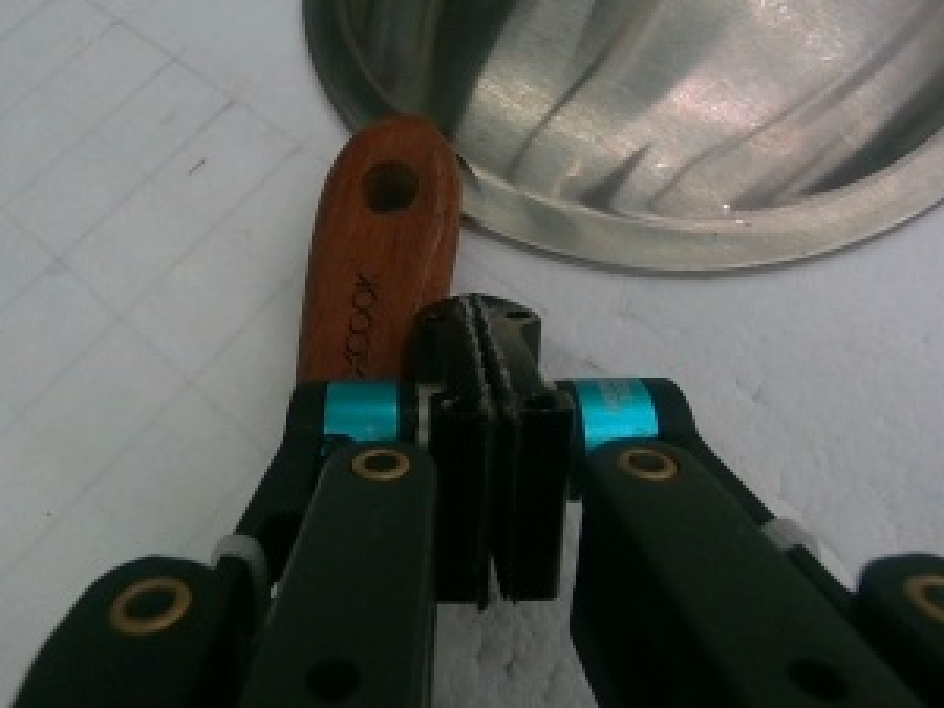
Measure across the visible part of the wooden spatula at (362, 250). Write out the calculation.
Actual size ≈ 2.3 cm
Edge pixels: (313, 244), (454, 262)
Apparent size = √((454 - 313)² + (262 - 244)²) = 142 px
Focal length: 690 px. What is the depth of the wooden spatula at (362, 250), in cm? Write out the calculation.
Distance = focal length · actual size / apparent size = 690 · 2.3 / 142 = 11.2 cm
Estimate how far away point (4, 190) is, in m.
0.138
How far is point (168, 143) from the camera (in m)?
0.139
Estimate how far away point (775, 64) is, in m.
0.128
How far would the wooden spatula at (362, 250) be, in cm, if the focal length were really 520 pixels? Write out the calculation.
Distance = focal length · actual size / apparent size = 520 · 2.3 / 142 = 8.4 cm
